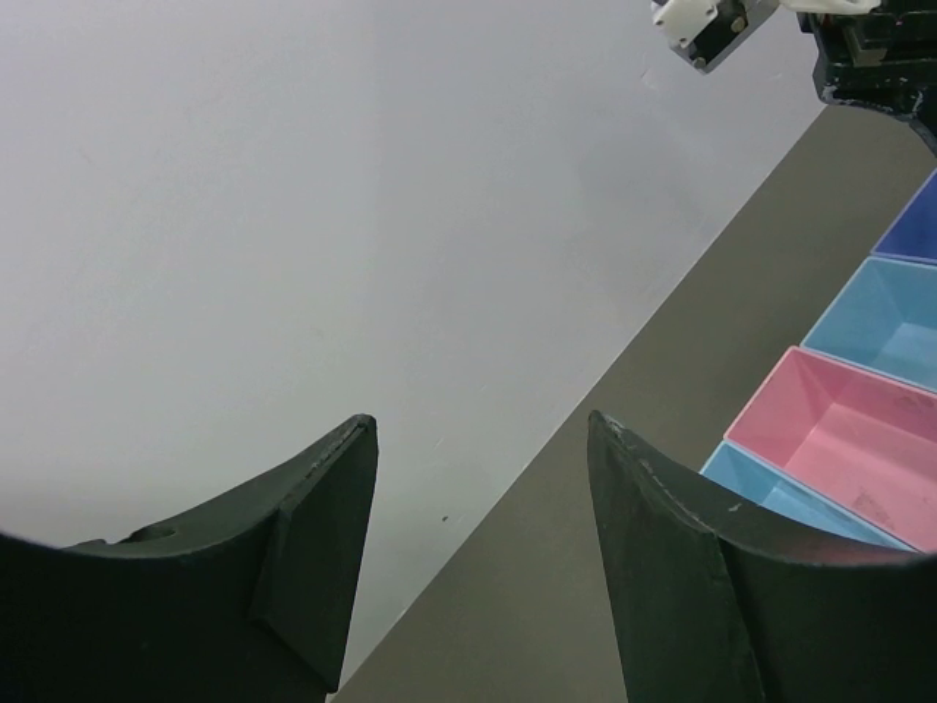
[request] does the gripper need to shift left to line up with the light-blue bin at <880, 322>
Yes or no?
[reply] no
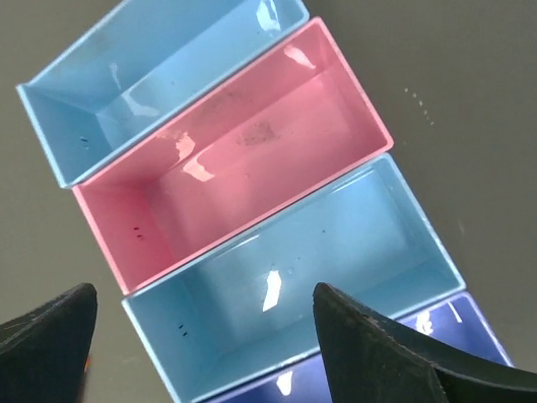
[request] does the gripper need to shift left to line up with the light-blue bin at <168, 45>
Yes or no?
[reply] yes
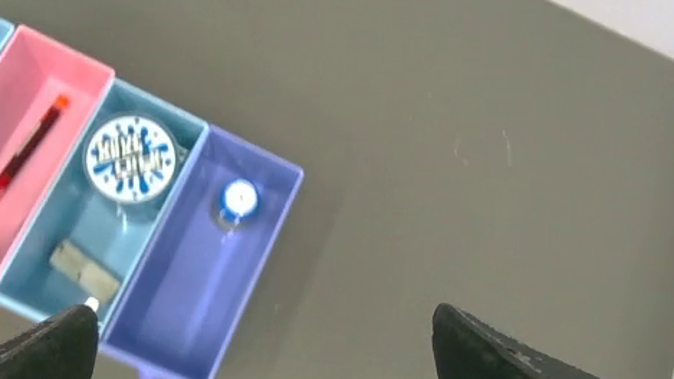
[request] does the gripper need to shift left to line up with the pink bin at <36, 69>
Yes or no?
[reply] yes
